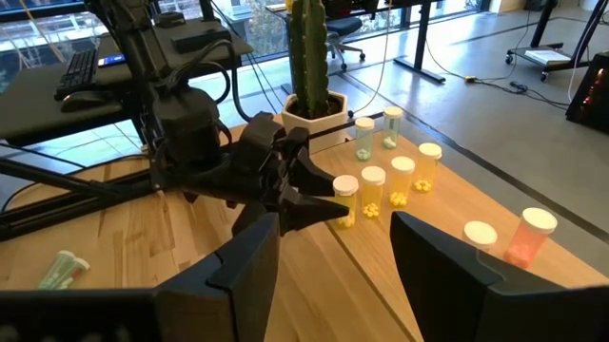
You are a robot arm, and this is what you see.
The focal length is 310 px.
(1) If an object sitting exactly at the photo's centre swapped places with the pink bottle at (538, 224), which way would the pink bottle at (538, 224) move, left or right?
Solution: left
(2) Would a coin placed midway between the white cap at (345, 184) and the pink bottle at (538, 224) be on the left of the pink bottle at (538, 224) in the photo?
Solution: yes
